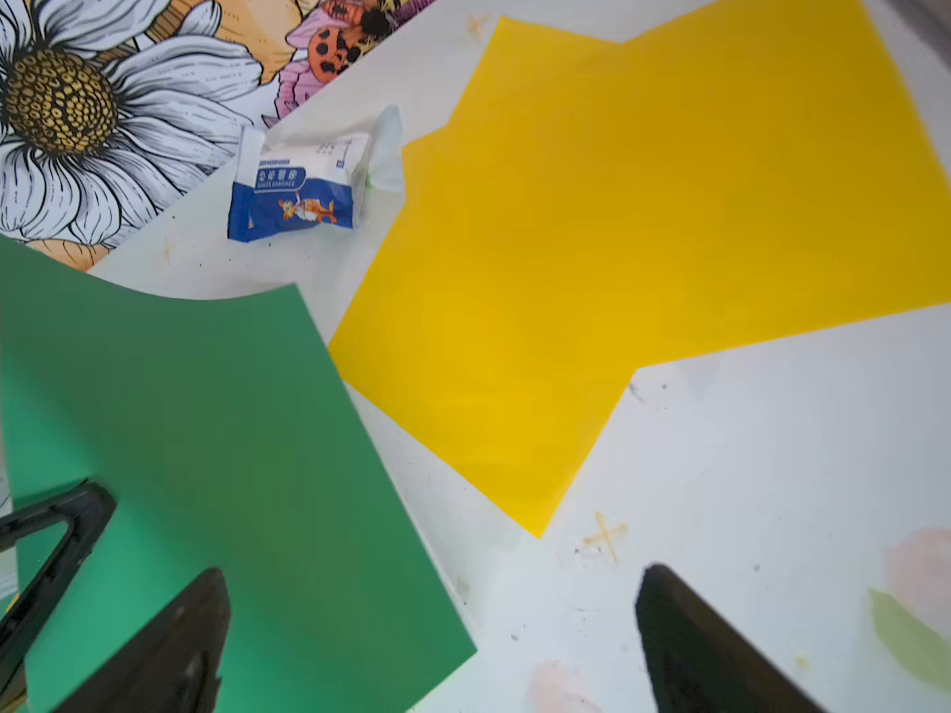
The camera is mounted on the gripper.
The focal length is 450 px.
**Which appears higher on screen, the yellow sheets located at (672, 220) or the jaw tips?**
The yellow sheets located at (672, 220)

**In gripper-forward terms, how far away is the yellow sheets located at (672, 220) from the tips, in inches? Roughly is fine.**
9 inches

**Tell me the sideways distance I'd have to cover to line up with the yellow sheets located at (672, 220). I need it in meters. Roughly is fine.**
Right by 0.15 meters

